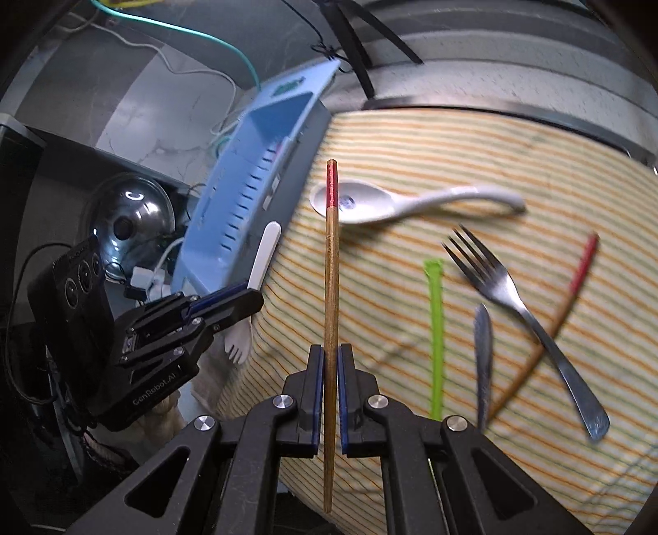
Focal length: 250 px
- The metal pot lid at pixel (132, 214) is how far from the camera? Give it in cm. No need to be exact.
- 51 cm.
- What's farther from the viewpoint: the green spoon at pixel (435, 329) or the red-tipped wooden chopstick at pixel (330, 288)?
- The green spoon.
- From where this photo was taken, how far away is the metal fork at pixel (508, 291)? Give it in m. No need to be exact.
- Its depth is about 0.13 m.
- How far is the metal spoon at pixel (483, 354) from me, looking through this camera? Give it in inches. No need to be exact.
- Estimated at 5 in.
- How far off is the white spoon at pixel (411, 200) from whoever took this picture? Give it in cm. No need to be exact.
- It's roughly 18 cm from the lens.
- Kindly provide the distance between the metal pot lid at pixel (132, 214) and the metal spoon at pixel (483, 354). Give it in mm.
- Just about 774 mm.
